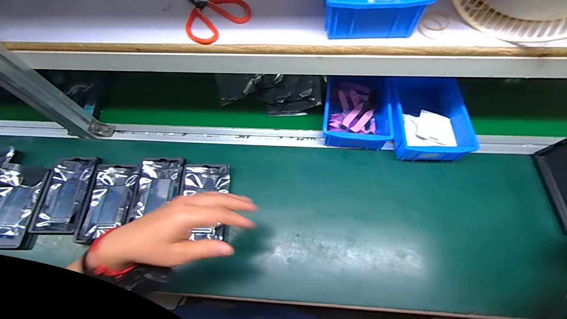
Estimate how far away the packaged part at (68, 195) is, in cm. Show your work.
Endpoints: (78, 157), (50, 234)
Real span ≈ 16.7 cm
Apparent span = sqrt((78 - 50)^2 + (234 - 157)^2) = 82 px
Focal length ≈ 260 px
Depth = focal length * real span / apparent span = 260 * 16.7 / 82 = 53.0 cm
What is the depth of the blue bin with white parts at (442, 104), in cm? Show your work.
Endpoints: (393, 141), (478, 141)
Real span ≈ 18.0 cm
Apparent span = 478 - 393 = 85 px
Depth = focal length * real span / apparent span = 260 * 18.0 / 85 = 55.1 cm
